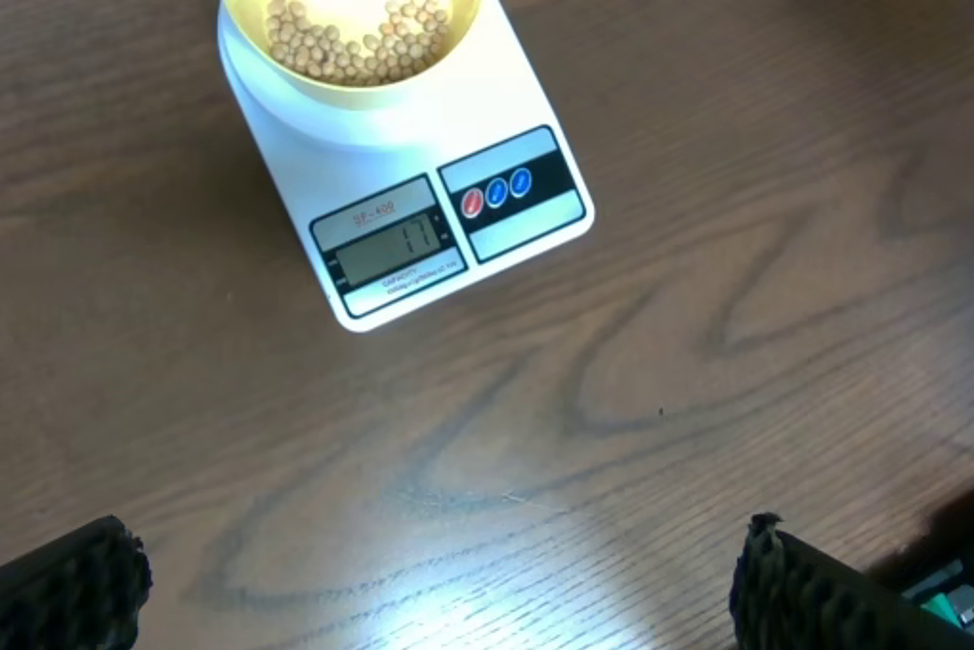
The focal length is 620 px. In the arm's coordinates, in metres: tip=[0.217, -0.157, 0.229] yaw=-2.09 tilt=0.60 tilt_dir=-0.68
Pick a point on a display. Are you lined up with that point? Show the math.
Display: pixel (390, 243)
Going straight down, the gripper lands at: (394, 470)
Offset right in the image: about -0.005 m
Offset up in the image: about 0.117 m
Image right, in the arm's axes = (cos(yaw), sin(yaw)) = (cos(-2.09), sin(-2.09)) = (-0.496, -0.868)
Image up, in the arm's axes = (-sin(yaw), cos(yaw)) = (0.868, -0.496)
Move = offset right * image right + offset up * image up = -0.005 * (-0.496, -0.868) + 0.117 * (0.868, -0.496) = (0.104, -0.054) m
Target = tip + move = (0.217, -0.157) + (0.104, -0.054) = (0.321, -0.211) m
Length of the move = sqrt(0.104^2 + (-0.054)^2) = 0.117 m
Lined up (within 0.02 m)? 0.117 >= 0.02, so no
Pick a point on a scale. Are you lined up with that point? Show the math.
Scale: pixel (274, 163)
Going straight down, the gripper lands at: (394, 470)
Offset right in the image: about -0.065 m
Offset up in the image: about 0.154 m
Image right, in the arm's axes = (cos(yaw), sin(yaw)) = (cos(-2.09), sin(-2.09)) = (-0.496, -0.868)
Image up, in the arm's axes = (-sin(yaw), cos(yaw)) = (0.868, -0.496)
Move = offset right * image right + offset up * image up = -0.065 * (-0.496, -0.868) + 0.154 * (0.868, -0.496) = (0.166, -0.020) m
Target = tip + move = (0.217, -0.157) + (0.166, -0.020) = (0.383, -0.177) m
Length of the move = sqrt(0.166^2 + (-0.020)^2) = 0.167 m
Lined up (within 0.02 m)? 0.167 >= 0.02, so no
